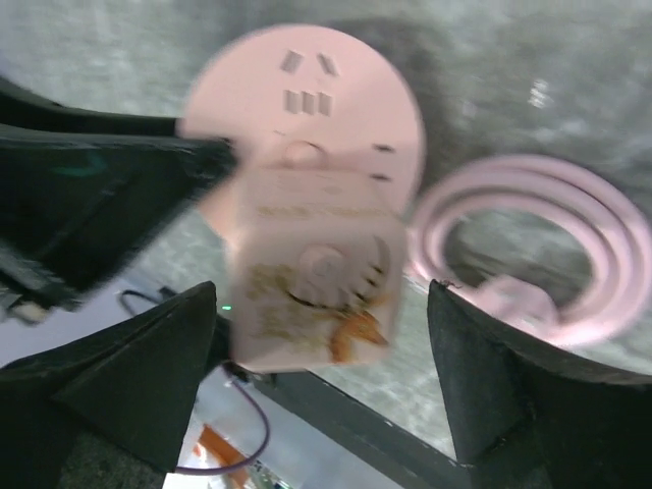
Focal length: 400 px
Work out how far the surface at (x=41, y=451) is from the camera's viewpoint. Along the camera's viewing axis, the surface at (x=41, y=451) is 0.065 metres out.
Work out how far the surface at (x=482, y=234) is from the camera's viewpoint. Along the camera's viewing axis, the surface at (x=482, y=234) is 0.202 metres out.
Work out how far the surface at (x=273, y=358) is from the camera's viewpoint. Along the camera's viewing axis, the surface at (x=273, y=358) is 0.131 metres out.
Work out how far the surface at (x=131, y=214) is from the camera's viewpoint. Along the camera's viewing axis, the surface at (x=131, y=214) is 0.155 metres out.
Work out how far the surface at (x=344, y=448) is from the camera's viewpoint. Along the camera's viewing axis, the surface at (x=344, y=448) is 0.484 metres out.
